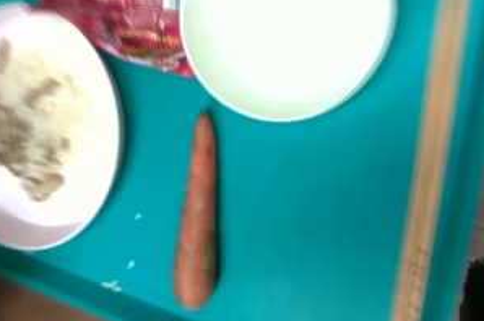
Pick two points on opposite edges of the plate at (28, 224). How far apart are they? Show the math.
True span ≈ 18.8 cm
Edges: (24, 5), (24, 248)
Span in pixels = 248 - 5 = 243 px
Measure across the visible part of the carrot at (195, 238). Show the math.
True span ≈ 11.9 cm
Edges: (195, 125), (195, 307)
Span in pixels = 307 - 125 = 182 px
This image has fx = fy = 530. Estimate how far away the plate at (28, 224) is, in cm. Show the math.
Depth = focal length × true span / span in pixels = 530 × 18.8 / 243 = 41.0 cm
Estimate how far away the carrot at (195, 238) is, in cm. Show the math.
Depth = focal length × true span / span in pixels = 530 × 11.9 / 182 = 34.7 cm
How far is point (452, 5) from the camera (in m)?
0.292
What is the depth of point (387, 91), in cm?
30.9
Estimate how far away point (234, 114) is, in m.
0.347
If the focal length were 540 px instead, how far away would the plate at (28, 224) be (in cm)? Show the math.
Depth = focal length × true span / span in pixels = 540 × 18.8 / 243 = 41.8 cm
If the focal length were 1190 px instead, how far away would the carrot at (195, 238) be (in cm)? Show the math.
Depth = focal length × true span / span in pixels = 1190 × 11.9 / 182 = 77.8 cm
